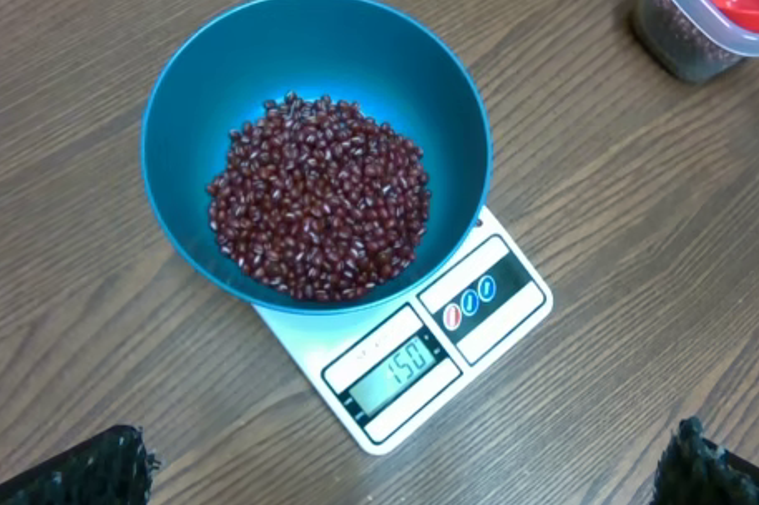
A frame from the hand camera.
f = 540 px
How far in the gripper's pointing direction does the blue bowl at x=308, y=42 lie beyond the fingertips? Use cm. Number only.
25.5
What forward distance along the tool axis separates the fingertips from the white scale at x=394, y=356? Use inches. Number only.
7.7
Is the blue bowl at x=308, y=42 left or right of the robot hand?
left
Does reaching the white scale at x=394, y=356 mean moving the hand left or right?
left
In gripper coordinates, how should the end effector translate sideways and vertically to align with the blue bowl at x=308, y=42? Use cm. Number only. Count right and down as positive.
[-5.8, -5.3]
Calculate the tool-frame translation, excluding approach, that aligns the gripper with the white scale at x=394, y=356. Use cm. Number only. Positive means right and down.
[-1.0, 11.7]
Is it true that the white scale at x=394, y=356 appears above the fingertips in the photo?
yes
